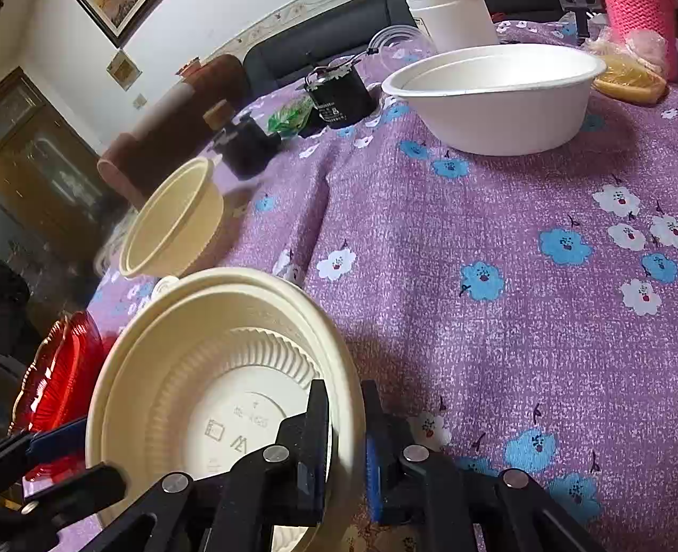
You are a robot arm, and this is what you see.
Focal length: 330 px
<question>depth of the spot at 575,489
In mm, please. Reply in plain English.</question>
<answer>The spot at 575,489 is at a depth of 72 mm.</answer>
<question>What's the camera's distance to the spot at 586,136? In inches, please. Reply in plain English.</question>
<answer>In this image, the depth of the spot at 586,136 is roughly 6 in.</answer>
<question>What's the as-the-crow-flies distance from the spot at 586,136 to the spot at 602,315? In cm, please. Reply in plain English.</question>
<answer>The segment joining the spot at 586,136 and the spot at 602,315 has a length of 13 cm.</answer>
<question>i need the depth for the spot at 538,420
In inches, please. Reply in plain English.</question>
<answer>Measured from the camera, the spot at 538,420 is 4 in away.</answer>
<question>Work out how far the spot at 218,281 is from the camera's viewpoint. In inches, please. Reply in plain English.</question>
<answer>The spot at 218,281 lies at roughly 6 in from the camera.</answer>
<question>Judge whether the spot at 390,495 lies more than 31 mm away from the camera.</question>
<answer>yes</answer>
